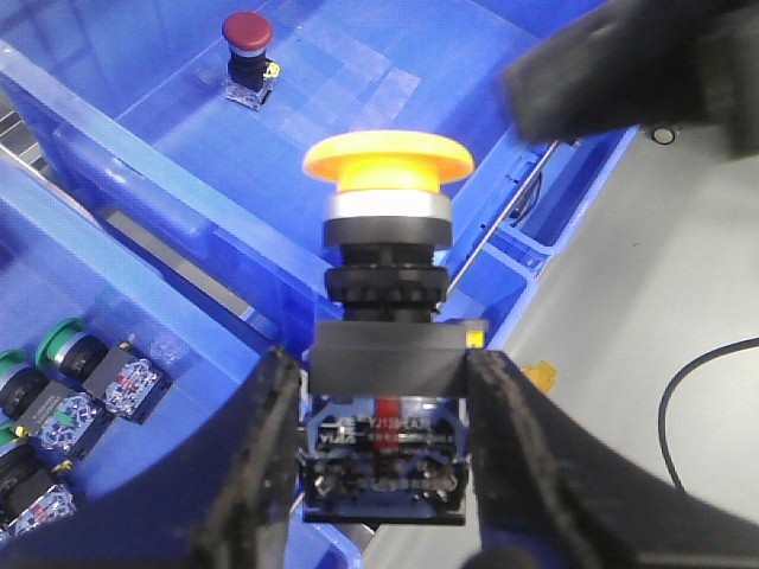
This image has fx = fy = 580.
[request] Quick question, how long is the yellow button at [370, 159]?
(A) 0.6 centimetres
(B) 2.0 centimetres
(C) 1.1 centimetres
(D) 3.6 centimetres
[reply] (D)
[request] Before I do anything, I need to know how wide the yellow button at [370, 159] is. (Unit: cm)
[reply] 1.1 centimetres.
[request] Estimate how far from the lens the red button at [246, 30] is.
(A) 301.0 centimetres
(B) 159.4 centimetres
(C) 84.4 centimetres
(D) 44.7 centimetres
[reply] (D)
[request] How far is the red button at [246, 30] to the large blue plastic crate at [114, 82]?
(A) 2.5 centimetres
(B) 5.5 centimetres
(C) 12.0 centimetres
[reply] (C)
